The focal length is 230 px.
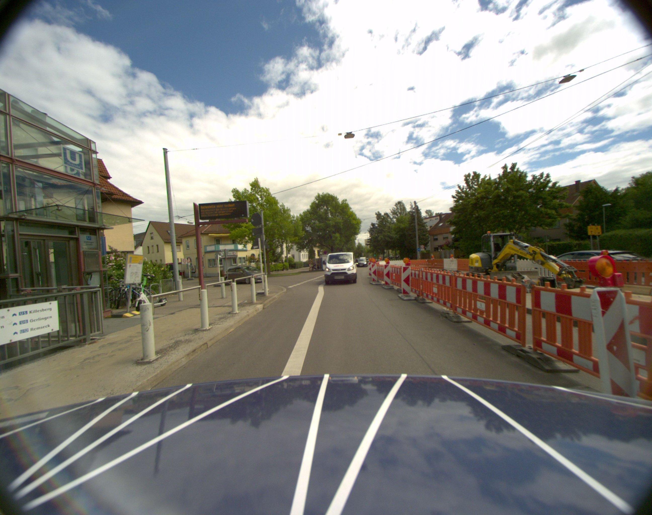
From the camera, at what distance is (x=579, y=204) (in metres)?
28.1

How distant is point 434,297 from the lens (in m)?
6.68

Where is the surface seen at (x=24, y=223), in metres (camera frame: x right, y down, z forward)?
(-6.29, -0.75, 4.76)

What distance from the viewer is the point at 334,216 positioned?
31445 millimetres

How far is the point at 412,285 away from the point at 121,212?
74.3 ft

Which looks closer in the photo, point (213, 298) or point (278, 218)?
point (213, 298)

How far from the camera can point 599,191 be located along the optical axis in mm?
28208

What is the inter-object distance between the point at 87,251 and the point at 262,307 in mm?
4904

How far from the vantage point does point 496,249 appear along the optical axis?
459 inches

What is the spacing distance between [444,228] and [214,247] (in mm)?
45116

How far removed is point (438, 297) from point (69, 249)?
9.63m

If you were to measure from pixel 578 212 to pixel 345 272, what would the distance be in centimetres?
3324

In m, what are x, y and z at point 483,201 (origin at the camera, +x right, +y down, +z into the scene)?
(18.33, -6.91, 26.79)

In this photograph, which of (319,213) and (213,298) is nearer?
(213,298)

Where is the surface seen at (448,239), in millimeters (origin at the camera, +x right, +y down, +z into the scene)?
(25840, -4363, 48707)

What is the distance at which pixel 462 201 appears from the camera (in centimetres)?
2742

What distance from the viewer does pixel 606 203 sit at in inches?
1048

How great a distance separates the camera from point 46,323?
369 cm

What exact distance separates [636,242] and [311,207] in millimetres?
30375

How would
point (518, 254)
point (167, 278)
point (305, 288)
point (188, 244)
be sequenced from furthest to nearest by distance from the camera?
point (188, 244)
point (167, 278)
point (305, 288)
point (518, 254)

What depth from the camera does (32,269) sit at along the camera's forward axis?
6016mm

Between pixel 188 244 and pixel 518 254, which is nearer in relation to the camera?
pixel 518 254

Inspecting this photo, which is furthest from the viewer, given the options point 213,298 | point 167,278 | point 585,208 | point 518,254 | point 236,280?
point 585,208
